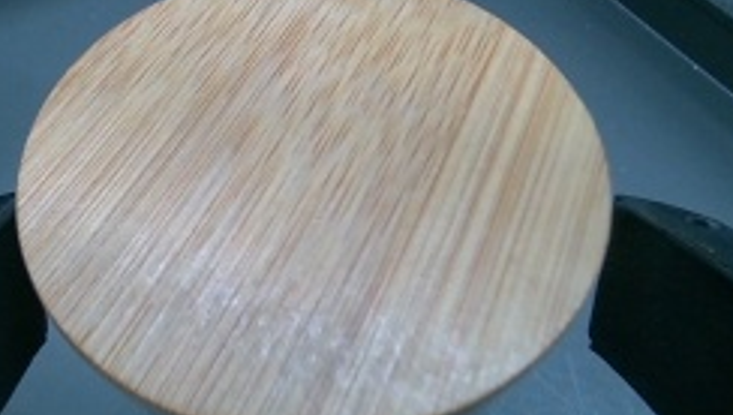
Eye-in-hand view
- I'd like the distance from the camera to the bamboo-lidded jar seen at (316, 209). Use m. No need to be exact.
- Roughly 0.07 m
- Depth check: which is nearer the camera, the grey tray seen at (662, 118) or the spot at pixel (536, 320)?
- The spot at pixel (536, 320)
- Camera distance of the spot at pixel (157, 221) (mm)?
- Roughly 69 mm
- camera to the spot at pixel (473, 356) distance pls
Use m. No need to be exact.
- Roughly 0.06 m
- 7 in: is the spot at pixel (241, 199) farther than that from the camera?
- Nope
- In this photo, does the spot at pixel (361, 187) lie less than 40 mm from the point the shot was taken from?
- Nope
